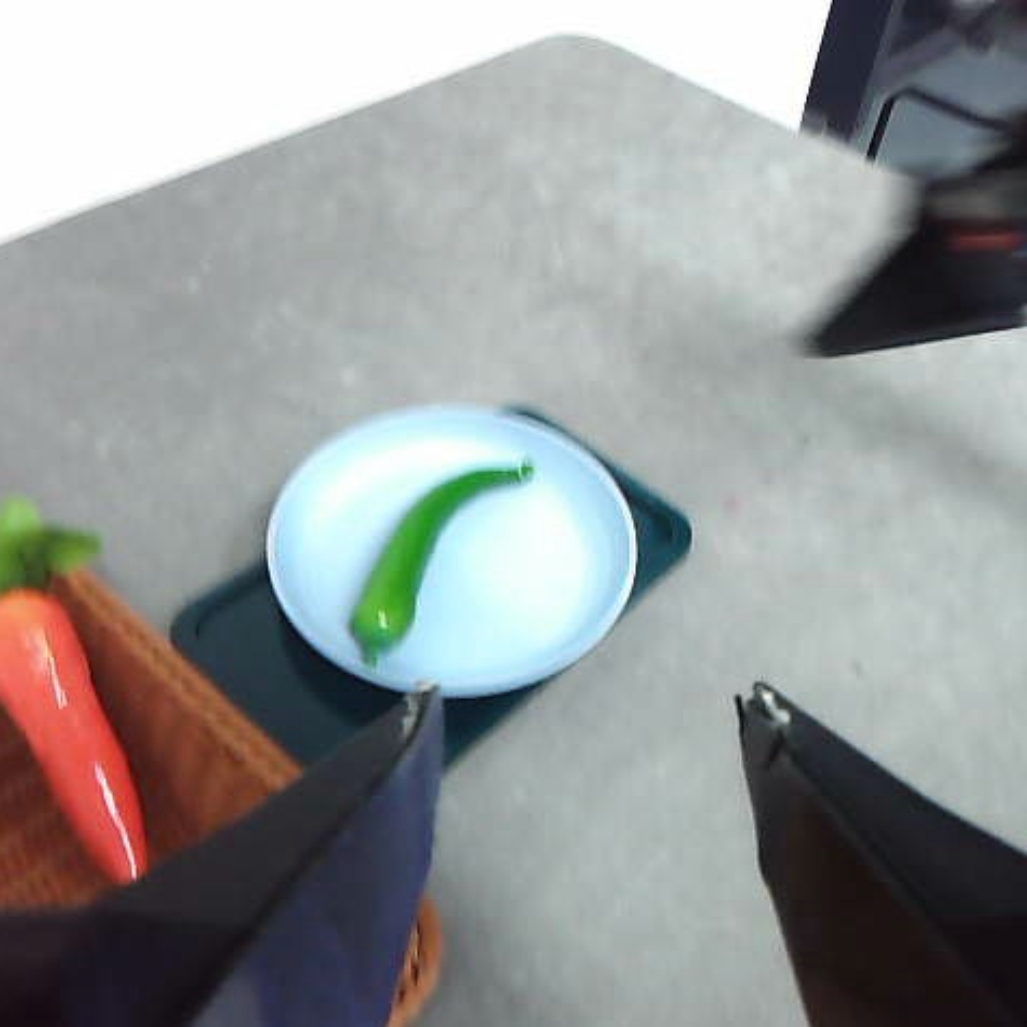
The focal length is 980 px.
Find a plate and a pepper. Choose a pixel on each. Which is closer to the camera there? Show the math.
Plate: at (532, 563), depth ≈ 57.4 cm
Pepper: at (385, 615), depth ≈ 51.3 cm
Comparison: 51.3 < 57.4
Closer: pepper
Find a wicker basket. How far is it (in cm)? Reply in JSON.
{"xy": [5, 852], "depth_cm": 42.7}
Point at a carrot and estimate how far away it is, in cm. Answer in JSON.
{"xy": [24, 643], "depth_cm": 42.9}
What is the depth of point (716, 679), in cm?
54.0
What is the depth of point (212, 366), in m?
0.661
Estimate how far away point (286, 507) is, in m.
0.561
